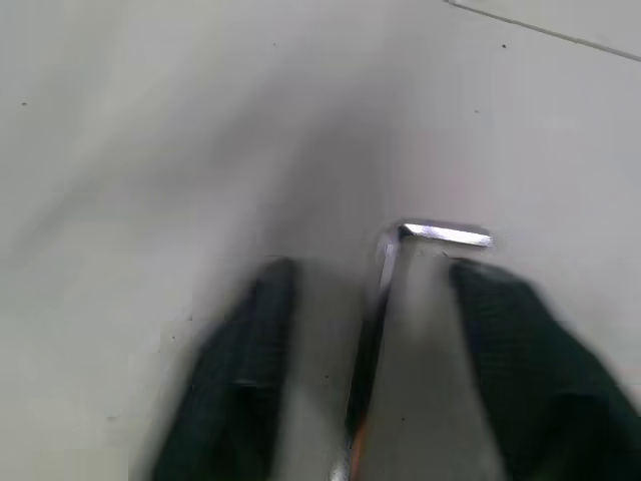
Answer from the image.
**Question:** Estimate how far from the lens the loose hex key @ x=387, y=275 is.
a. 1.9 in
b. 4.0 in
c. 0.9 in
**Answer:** b

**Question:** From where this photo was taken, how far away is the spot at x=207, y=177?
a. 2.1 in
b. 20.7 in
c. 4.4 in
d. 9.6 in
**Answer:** c

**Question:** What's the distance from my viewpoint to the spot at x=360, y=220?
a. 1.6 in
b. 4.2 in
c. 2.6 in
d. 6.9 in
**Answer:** b

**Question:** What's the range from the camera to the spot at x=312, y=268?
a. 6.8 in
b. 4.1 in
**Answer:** b

